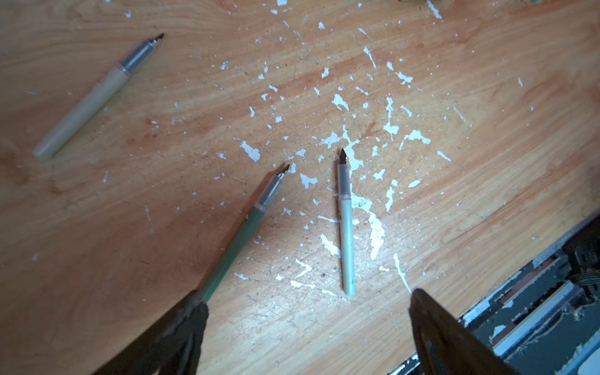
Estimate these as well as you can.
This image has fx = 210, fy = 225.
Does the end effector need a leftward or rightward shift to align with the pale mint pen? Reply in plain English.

The lateral correction needed for the pale mint pen is to the right.

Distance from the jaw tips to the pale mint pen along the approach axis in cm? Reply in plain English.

Projected onto the approach axis, the distance from the fingertips to the pale mint pen comes to 8.5 cm.

